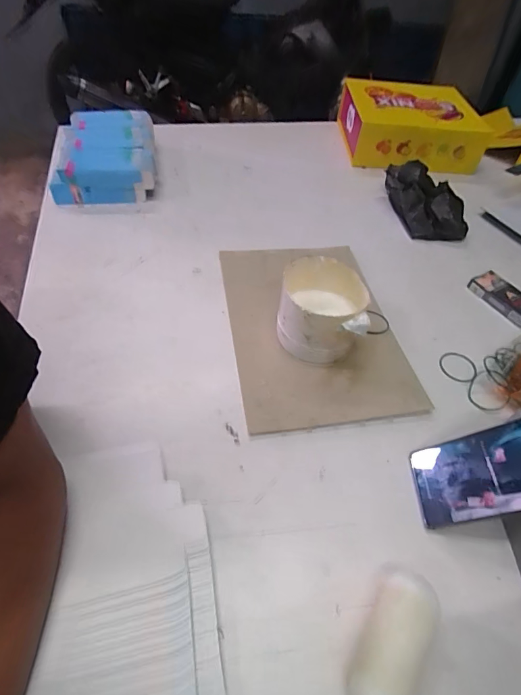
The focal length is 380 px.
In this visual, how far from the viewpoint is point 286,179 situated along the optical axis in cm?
76.1

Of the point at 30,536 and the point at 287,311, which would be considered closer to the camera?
the point at 30,536

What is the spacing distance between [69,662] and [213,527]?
13.4cm

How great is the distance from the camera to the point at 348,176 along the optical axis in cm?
78.8

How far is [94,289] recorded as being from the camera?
0.539 metres

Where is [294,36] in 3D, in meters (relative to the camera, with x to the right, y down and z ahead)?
(0.158, -1.414, 1.770)

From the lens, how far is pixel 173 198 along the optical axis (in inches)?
27.99

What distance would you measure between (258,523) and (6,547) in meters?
0.194

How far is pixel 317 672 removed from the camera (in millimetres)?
276

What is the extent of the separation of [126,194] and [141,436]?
1.498 feet

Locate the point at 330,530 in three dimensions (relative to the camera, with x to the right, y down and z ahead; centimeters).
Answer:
(6.4, 16.7, 34.4)

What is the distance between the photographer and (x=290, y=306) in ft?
1.385

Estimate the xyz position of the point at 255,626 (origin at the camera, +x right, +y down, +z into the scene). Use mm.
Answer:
(-4, 219, 294)

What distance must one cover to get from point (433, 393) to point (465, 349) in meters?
0.087

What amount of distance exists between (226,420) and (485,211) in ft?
2.149

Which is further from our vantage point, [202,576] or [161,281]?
[161,281]

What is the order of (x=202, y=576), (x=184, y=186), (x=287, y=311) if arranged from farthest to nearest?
1. (x=184, y=186)
2. (x=287, y=311)
3. (x=202, y=576)

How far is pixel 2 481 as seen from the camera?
264 millimetres

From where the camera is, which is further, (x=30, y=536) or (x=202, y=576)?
(x=202, y=576)

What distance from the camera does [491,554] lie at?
340mm

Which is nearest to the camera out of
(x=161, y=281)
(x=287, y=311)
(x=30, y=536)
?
(x=30, y=536)

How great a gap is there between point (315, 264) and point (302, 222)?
22.4 cm

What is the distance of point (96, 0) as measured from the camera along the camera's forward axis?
1761 mm
